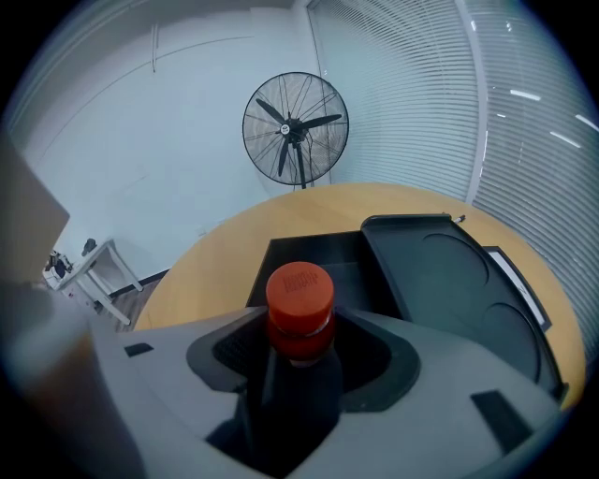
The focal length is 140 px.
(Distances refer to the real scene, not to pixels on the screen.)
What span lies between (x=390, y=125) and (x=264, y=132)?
2.690 feet

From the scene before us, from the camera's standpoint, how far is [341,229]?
0.956ft

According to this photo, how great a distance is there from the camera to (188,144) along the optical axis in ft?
2.874

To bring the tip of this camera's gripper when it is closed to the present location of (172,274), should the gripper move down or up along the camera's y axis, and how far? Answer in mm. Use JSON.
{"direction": "down", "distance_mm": 24}

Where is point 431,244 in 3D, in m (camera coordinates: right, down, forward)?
(0.146, 0.007, 0.125)

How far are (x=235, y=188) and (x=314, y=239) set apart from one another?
1306 mm

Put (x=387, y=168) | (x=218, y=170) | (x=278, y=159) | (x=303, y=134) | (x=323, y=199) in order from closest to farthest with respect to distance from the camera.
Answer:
(x=323, y=199) < (x=387, y=168) < (x=303, y=134) < (x=278, y=159) < (x=218, y=170)

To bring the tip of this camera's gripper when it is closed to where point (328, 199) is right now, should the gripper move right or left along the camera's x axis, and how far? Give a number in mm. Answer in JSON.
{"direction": "right", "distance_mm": 98}

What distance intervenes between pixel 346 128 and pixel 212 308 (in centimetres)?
99.7

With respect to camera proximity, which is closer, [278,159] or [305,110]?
[305,110]

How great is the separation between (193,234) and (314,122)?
57.95 inches

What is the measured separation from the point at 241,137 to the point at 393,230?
1376 mm

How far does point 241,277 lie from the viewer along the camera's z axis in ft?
0.711

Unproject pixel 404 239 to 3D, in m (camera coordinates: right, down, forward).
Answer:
(0.116, 0.001, 0.138)

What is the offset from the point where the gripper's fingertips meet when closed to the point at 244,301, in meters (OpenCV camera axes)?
(-0.070, 0.034, 0.073)

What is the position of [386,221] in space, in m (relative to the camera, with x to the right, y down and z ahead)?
(0.104, -0.021, 0.157)

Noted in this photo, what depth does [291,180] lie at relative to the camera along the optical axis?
3.541ft

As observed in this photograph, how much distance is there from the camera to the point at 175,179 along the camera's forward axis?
958mm

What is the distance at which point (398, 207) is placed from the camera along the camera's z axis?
1.150 feet

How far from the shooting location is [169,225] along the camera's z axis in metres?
1.109

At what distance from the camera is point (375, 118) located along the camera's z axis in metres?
0.631

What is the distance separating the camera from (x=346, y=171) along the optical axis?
1061 millimetres

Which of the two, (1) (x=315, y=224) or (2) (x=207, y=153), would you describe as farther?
(2) (x=207, y=153)

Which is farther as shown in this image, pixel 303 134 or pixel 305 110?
pixel 303 134

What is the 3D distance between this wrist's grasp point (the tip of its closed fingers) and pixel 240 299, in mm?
114

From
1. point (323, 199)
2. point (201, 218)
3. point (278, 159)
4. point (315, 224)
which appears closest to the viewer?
point (315, 224)

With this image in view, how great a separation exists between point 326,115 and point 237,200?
1045 millimetres
